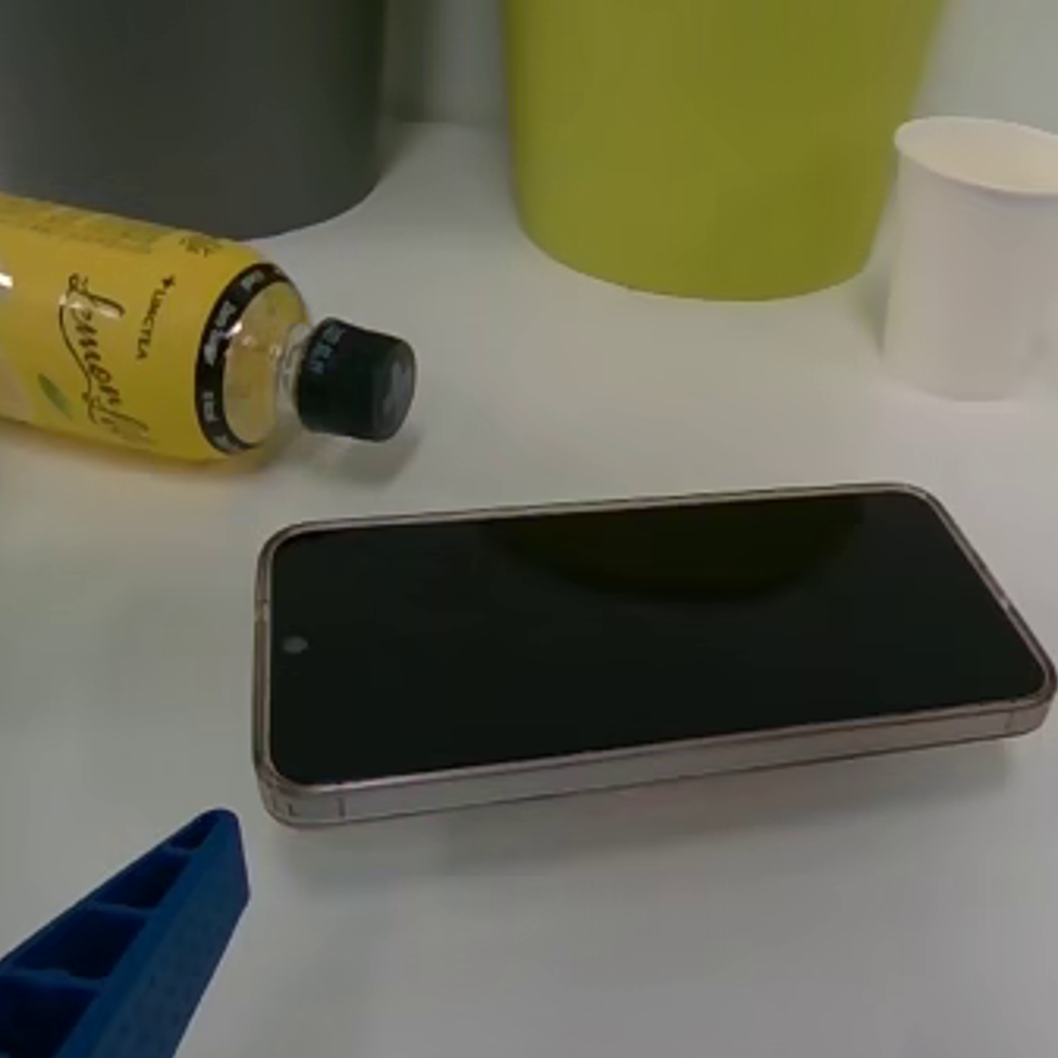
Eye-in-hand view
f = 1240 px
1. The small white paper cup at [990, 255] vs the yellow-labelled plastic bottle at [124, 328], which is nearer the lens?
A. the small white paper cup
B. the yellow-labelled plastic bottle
B
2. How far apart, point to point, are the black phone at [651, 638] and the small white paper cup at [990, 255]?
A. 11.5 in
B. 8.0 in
B
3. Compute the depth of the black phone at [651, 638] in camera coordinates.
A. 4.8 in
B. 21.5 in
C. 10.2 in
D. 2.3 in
C
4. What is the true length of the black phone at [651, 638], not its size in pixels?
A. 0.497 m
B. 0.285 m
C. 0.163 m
C
